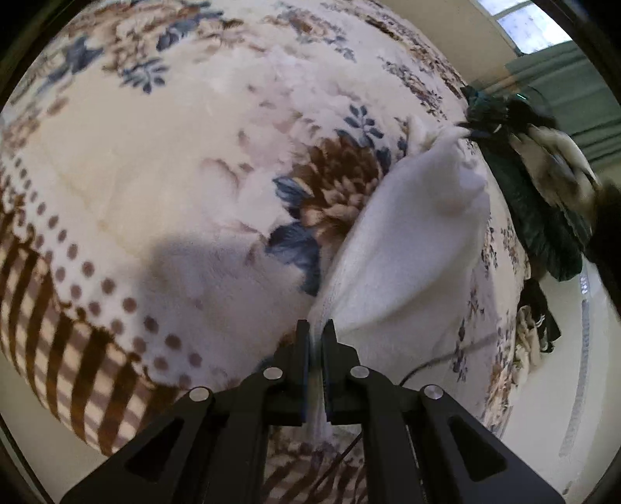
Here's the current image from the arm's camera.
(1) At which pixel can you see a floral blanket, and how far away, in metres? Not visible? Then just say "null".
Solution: (162, 163), 0.133 meters
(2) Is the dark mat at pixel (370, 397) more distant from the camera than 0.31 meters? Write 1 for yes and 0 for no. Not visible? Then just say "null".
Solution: null
